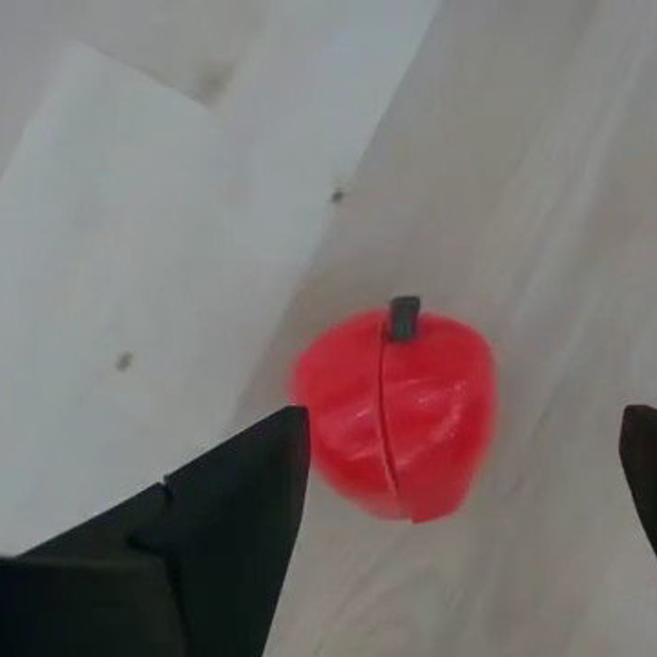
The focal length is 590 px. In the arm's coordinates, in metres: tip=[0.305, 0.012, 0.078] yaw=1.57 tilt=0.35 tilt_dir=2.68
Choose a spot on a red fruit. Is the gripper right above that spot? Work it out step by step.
Red fruit: at (395, 373)
Going straight down, the gripper lands at: (433, 404)
Offset right in the picture ≈ -0.010 m
Offset up in the picture ≈ 0.008 m
Picture right, in the arm's axes = (cos(yaw), sin(yaw)) = (cos(1.57), sin(1.57)) = (0.001, 1.000)
Picture up, in the arm's axes = (-sin(yaw), cos(yaw)) = (-1.000, 0.001)
Move = offset right × picture right + offset up × picture up = -0.010 × (0.001, 1.000) + 0.008 × (-1.000, 0.001) = (-0.008, -0.010) m
Goal = tip + move = (0.305, 0.012) + (-0.008, -0.010) = (0.297, 0.002) m
Distance to move = √((-0.008)² + (-0.010)²) = 0.013 m
Lined up (within 0.02 m)? 0.013 < 0.02, so yes
